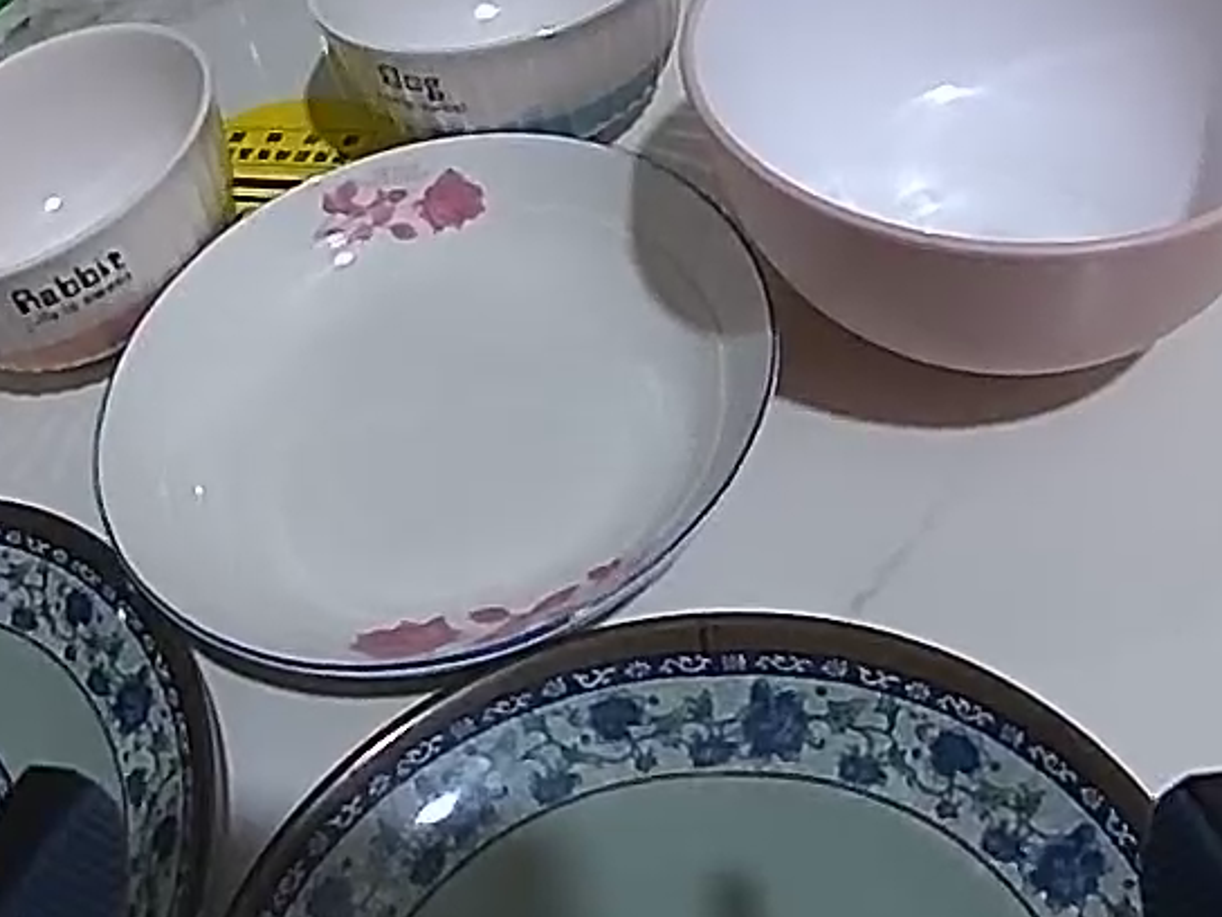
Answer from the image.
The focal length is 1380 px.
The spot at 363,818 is 0.02 m above the table.
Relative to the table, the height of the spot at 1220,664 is 0.00 m.
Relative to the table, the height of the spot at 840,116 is 0.03 m.
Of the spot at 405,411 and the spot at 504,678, the spot at 405,411 is lower.
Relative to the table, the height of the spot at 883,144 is 0.02 m.
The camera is 0.27 m above the table.
